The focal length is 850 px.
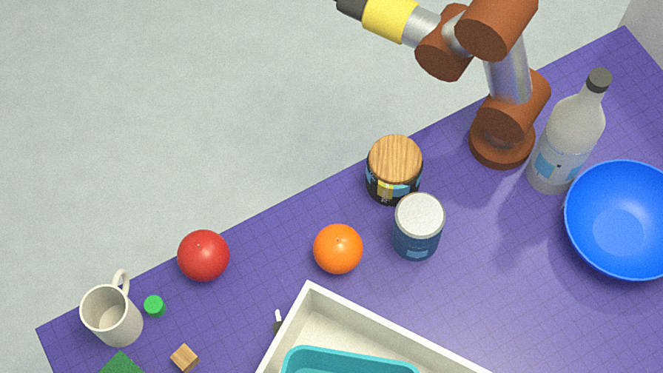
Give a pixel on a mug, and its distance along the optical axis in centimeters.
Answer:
(110, 311), 128.9 centimeters

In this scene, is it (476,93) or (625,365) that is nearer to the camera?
(625,365)

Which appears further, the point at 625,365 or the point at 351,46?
the point at 351,46

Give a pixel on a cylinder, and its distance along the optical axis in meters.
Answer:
[155, 306], 1.268 meters

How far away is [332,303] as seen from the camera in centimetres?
119.0

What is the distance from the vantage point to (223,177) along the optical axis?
84.05 inches

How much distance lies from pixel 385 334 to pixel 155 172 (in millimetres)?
1112

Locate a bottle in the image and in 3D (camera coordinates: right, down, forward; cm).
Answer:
(569, 136), at (33.3, -7.0, 118.7)

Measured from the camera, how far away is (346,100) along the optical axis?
2.22m

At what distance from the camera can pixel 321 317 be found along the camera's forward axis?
1.28m

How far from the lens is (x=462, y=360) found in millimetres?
1134

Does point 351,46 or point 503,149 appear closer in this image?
point 503,149

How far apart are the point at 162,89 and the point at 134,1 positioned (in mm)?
300

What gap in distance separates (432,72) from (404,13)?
0.324ft

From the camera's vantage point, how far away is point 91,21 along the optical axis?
2.33m

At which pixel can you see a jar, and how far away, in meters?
(393, 169), 1.274 meters

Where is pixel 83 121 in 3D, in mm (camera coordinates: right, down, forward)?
(-645, -169, 2206)

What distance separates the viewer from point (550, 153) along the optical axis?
1249 mm

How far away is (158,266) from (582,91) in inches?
26.85

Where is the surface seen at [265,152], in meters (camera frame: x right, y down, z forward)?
(-0.169, -0.086, 2.161)

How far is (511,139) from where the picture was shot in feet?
4.20
